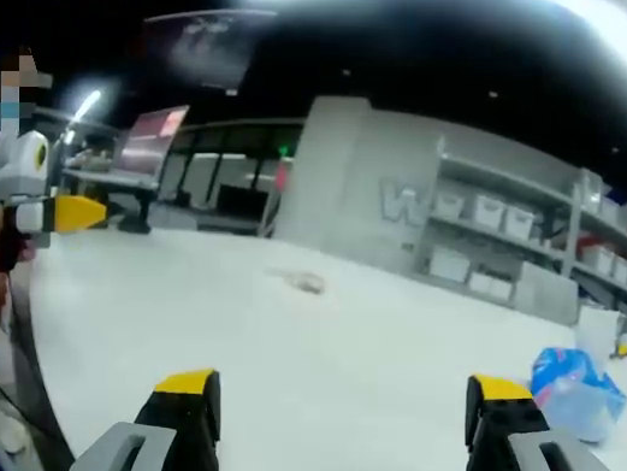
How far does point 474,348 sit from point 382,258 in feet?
8.627

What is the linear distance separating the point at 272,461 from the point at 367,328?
0.266 meters

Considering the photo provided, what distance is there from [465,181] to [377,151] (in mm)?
1143

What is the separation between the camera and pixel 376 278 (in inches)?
32.92

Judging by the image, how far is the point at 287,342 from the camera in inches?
9.38

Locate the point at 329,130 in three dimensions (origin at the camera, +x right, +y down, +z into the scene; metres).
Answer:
(0.180, -1.362, 3.106)

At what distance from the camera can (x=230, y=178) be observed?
157.60 inches

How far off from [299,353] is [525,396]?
19.7 cm

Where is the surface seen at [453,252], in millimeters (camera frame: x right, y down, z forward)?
(1391, 148, 2275)

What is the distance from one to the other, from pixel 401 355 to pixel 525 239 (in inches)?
92.92

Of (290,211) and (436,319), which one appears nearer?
(436,319)

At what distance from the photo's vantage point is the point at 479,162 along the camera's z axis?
2.570m

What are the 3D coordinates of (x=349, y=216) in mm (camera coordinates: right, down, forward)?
(434, -235, 3058)

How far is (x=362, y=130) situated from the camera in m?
3.102

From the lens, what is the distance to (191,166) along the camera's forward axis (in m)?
4.247

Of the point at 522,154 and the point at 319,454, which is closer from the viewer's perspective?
the point at 319,454

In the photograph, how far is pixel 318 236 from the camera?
3027mm

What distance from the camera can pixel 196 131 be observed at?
14.326 ft

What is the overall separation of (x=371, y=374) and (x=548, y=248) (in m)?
2.609

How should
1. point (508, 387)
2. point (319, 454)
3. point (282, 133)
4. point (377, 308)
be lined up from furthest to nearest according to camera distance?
point (282, 133)
point (377, 308)
point (319, 454)
point (508, 387)

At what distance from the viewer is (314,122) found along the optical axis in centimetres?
319.4

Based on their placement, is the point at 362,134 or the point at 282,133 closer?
the point at 362,134

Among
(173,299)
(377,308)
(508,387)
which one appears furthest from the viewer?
(377,308)
